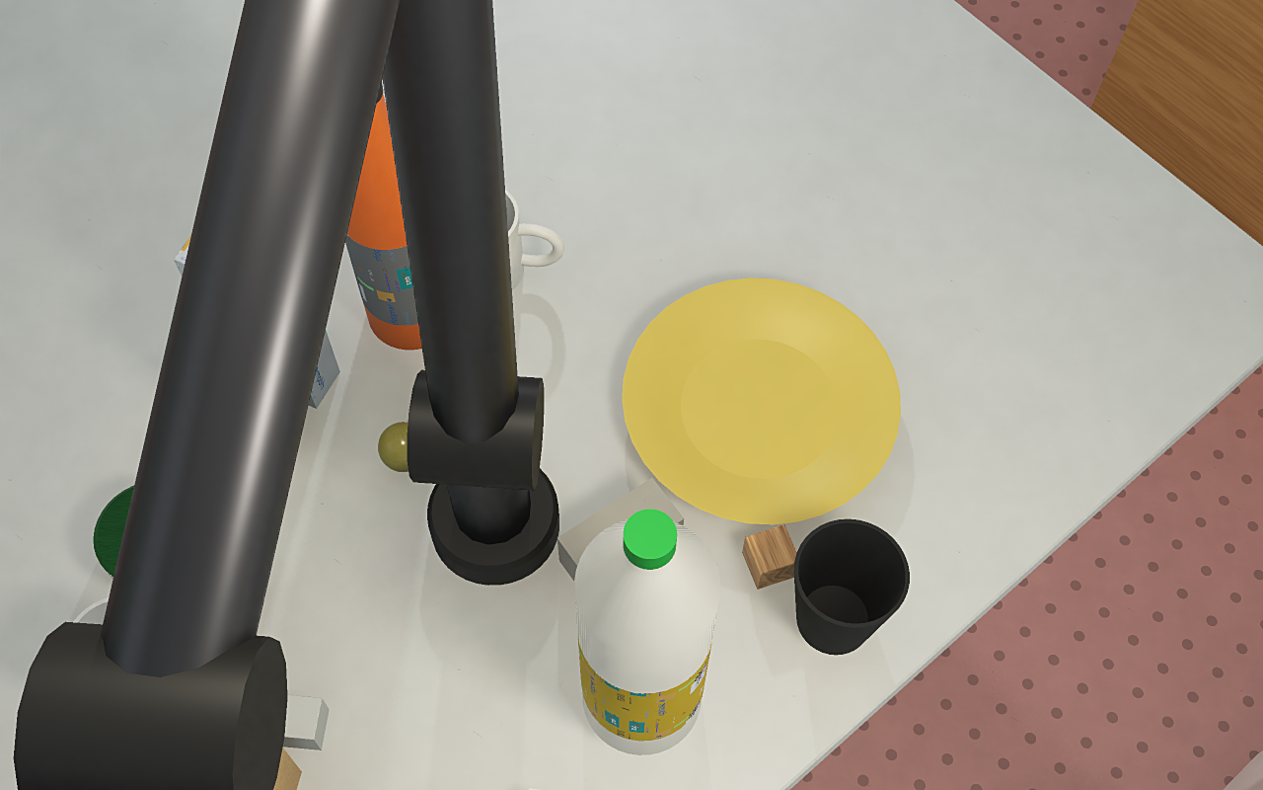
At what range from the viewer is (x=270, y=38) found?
561 mm

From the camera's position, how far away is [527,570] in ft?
3.661

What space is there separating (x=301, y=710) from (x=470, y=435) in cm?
25.5

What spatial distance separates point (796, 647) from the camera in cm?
110.5

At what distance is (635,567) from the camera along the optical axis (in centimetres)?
82.1

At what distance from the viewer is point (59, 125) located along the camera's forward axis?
132.9 centimetres

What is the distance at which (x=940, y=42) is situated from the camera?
1.384 meters

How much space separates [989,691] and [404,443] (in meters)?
1.010

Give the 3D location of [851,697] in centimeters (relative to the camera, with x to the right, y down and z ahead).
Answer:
(16.3, 22.4, 108.7)

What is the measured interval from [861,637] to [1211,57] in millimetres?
1268

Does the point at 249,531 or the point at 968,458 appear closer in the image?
the point at 249,531

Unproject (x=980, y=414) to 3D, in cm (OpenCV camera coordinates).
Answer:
(28.5, 1.6, 119.9)

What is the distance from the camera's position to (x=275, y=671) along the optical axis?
0.600m

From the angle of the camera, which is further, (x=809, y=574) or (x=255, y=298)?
(x=809, y=574)

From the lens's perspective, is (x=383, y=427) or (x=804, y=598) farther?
(x=383, y=427)

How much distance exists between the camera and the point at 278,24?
0.561m

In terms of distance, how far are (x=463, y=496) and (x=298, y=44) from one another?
0.516m

